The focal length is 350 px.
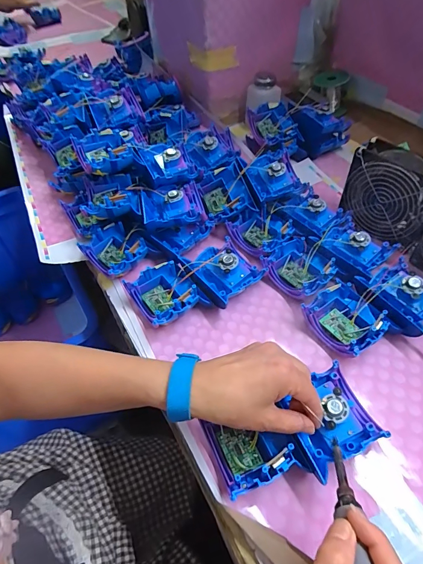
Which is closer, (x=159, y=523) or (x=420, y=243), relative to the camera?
(x=420, y=243)

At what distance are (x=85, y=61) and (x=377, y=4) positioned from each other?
2.023 feet

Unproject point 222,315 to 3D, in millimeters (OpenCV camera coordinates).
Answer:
(14, 43, 446)

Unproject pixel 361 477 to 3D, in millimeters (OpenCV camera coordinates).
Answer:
(141, 184, 327)

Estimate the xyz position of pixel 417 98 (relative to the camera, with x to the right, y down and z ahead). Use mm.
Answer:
(389, -347, 657)

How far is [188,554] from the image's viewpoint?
1.489ft

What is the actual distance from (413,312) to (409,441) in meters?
0.149

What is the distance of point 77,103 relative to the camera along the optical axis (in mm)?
595

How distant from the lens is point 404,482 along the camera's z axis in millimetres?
324

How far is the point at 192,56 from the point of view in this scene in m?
0.652

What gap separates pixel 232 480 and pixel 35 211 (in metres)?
0.507

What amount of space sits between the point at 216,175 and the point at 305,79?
408 mm

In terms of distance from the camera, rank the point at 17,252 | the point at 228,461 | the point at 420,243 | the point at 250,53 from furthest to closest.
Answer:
the point at 17,252
the point at 250,53
the point at 420,243
the point at 228,461

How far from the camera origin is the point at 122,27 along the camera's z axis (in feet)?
3.661

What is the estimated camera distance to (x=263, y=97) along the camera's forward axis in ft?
2.228

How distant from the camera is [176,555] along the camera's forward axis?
454 millimetres

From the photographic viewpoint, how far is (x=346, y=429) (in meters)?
0.328

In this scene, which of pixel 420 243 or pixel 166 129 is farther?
pixel 166 129

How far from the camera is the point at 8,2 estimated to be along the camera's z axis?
3.722 feet

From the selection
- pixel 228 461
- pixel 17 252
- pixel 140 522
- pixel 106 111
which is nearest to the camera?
pixel 228 461

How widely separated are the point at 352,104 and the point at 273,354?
2.158ft

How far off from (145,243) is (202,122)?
35.4 centimetres
